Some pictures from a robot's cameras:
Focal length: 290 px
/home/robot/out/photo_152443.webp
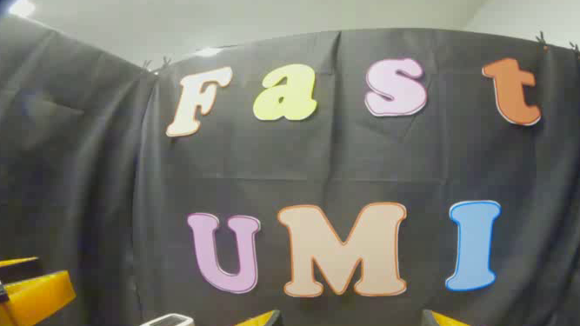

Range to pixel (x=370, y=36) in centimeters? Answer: 89.6 cm.
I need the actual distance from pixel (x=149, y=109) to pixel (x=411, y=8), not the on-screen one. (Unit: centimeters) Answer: 188.0 cm.
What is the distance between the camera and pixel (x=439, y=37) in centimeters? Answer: 80.9 cm.
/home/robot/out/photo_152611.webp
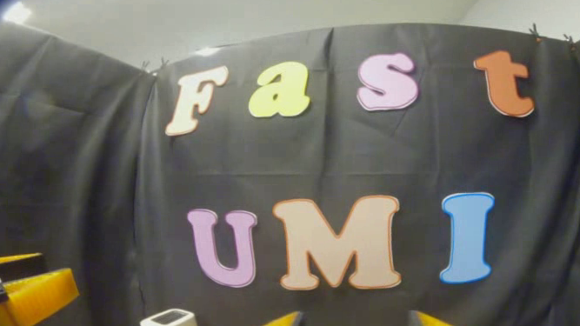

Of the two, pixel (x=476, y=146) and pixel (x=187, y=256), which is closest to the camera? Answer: Pixel (x=476, y=146).
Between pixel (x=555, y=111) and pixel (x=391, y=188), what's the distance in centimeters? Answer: 65.4 cm.
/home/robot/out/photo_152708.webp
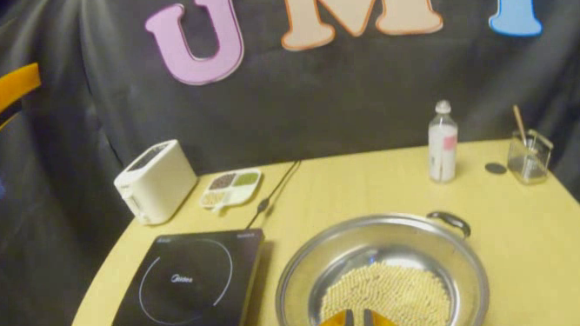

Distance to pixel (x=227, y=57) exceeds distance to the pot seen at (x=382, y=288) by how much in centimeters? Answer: 28.5 cm.
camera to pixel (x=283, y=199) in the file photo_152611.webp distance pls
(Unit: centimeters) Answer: 85.1 cm.
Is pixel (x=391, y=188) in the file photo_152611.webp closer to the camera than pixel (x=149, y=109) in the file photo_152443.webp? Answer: Yes.
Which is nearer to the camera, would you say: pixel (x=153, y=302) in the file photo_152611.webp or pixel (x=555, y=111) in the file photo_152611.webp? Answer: Pixel (x=555, y=111) in the file photo_152611.webp.
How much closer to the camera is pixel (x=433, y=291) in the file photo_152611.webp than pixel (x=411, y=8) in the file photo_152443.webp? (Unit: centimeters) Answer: 101.6 cm.
